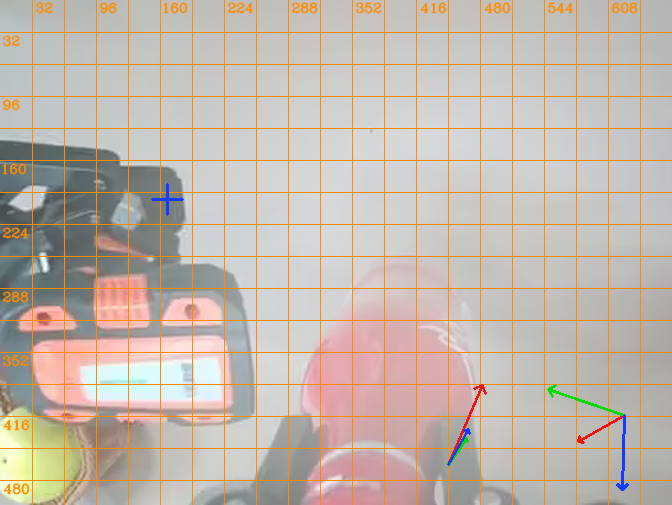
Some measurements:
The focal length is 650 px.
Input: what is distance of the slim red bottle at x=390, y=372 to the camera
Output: 15.7 centimetres or so.
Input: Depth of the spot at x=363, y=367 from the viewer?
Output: The depth is 16.0 centimetres.
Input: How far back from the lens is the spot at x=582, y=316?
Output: 39.1 centimetres from the camera.
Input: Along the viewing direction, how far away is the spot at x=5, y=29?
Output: Approximately 97.7 centimetres.
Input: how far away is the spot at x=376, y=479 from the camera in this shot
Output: It's roughly 12.3 centimetres from the lens.
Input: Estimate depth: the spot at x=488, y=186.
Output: Its depth is about 43.1 centimetres.
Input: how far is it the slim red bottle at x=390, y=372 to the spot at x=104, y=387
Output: I get 18.5 centimetres.
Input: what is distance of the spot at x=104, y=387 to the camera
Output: About 30.0 centimetres from the camera.
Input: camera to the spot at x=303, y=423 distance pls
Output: The camera is 14.5 centimetres from the spot at x=303, y=423.
